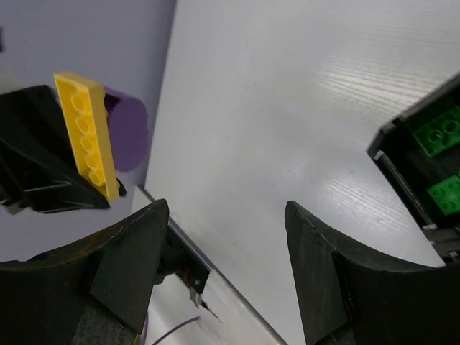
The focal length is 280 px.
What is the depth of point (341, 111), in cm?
38.4
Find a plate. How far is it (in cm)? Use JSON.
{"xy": [86, 133], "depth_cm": 18.7}
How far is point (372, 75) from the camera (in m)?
0.351
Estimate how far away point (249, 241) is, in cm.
53.4
